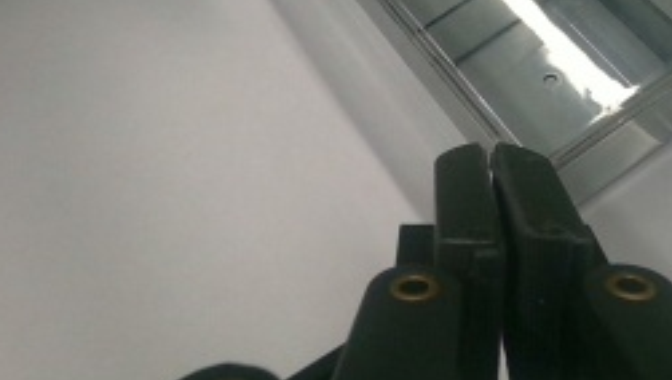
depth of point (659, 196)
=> 0.151 metres
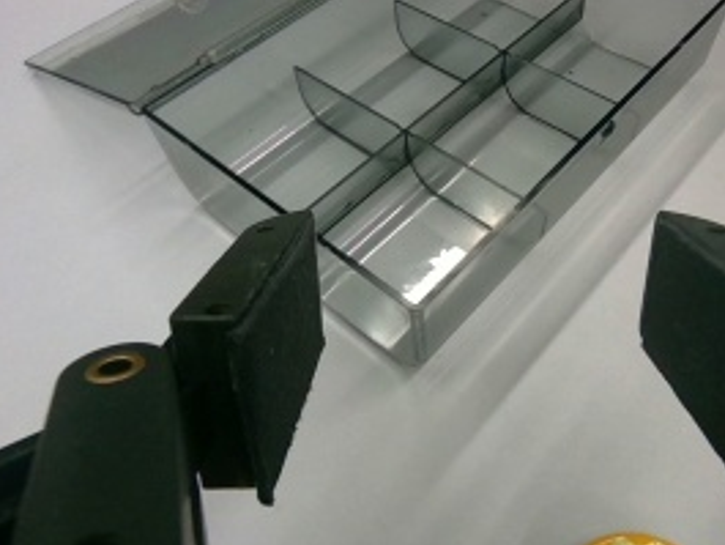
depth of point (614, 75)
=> 0.252 metres
